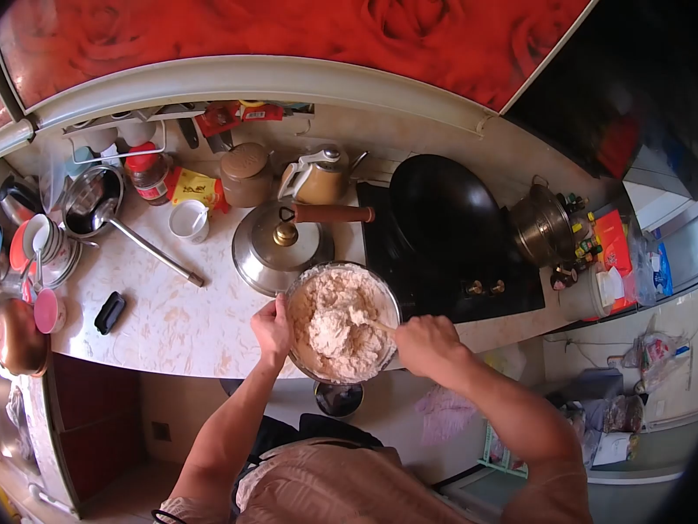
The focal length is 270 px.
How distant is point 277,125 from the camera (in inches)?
22.75

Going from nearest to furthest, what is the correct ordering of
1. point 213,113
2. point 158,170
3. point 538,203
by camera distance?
point 213,113 < point 158,170 < point 538,203

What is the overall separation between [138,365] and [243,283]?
1.095ft

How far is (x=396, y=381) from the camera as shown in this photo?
117.2 centimetres

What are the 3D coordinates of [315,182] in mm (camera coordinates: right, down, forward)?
(-75, -180, 586)

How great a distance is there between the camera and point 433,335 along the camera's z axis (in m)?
0.333

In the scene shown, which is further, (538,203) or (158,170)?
(538,203)

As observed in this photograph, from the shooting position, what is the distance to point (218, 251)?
0.561m

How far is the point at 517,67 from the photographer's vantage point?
0.127 m

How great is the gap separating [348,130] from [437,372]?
553 millimetres

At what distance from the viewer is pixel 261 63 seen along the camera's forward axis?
0.454ft

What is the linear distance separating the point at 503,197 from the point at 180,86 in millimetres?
919

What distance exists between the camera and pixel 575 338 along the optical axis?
896 mm

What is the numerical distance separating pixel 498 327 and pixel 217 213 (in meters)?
0.808

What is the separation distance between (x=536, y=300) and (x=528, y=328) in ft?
0.652

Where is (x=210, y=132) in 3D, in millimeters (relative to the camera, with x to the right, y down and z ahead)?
(-215, -206, 347)

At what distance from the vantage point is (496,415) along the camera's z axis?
0.254 metres

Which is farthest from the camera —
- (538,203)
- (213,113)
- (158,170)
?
(538,203)

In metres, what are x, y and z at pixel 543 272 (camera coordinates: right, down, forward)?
(0.654, 0.036, 0.725)

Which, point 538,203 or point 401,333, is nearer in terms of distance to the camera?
point 401,333

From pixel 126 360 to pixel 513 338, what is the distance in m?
1.043

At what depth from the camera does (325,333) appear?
462 mm
